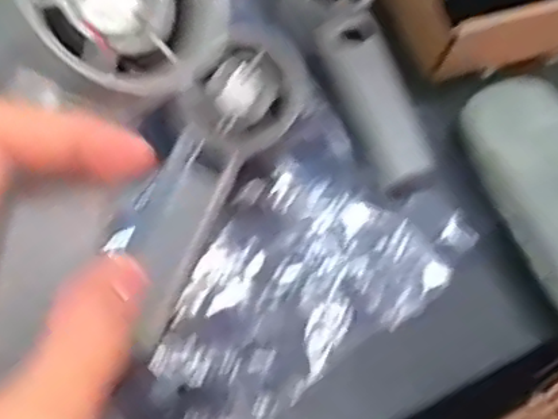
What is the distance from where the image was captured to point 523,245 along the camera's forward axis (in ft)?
1.400

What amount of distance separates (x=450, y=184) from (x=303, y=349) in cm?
13.2

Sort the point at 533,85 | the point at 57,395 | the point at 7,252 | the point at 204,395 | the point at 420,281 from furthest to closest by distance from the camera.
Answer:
the point at 533,85 > the point at 420,281 > the point at 204,395 > the point at 7,252 > the point at 57,395

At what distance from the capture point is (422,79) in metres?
0.467

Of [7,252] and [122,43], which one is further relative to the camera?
[122,43]

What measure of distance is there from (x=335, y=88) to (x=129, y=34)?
10.26 inches

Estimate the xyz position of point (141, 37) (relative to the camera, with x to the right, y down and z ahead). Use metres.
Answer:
(-0.037, -0.047, 0.201)

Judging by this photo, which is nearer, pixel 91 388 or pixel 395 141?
pixel 91 388

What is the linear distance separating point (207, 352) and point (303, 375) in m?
0.050

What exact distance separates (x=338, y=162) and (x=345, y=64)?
5.9 cm

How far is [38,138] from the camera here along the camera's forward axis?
0.163m

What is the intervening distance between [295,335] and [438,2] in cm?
21.2

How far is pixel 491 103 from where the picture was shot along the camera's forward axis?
0.446 m

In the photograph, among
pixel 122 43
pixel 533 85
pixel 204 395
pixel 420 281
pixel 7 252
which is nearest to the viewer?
pixel 7 252

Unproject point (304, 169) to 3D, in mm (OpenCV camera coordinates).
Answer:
(14, -22, 416)

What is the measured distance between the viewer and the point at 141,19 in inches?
7.97

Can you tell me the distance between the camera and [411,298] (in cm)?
40.7

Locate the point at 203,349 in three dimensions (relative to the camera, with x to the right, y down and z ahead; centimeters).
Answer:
(-3.8, 6.9, 37.2)

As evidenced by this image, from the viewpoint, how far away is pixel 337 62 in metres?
0.449

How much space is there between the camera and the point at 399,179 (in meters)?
0.440

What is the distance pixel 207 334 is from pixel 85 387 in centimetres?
22.2

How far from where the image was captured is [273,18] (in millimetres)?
456

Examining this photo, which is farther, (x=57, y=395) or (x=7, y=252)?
(x=7, y=252)
